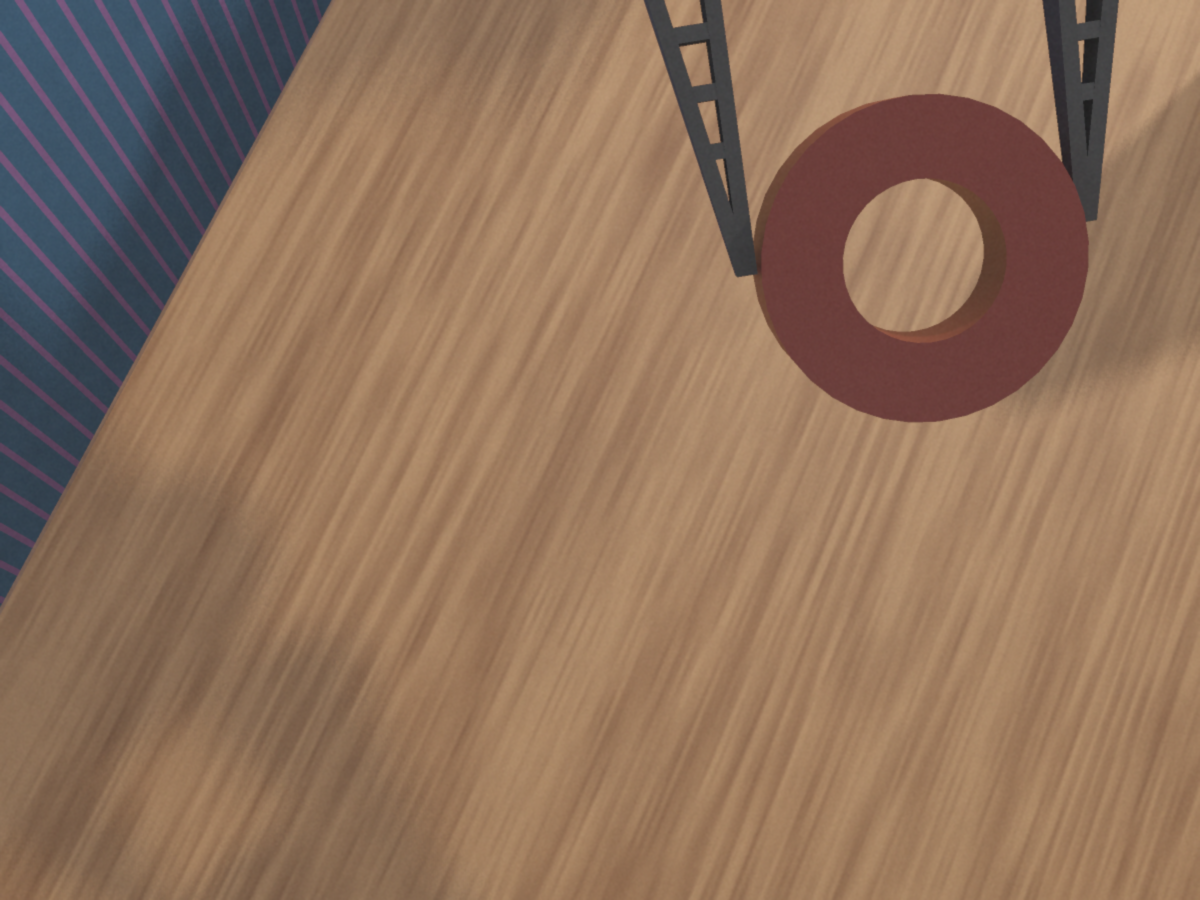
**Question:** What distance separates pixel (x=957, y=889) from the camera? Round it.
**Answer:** Roughly 0.45 m.

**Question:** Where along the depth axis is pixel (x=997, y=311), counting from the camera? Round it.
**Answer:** 0.31 m from the camera.

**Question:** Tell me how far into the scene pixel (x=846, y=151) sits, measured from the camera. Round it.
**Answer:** 0.30 m.

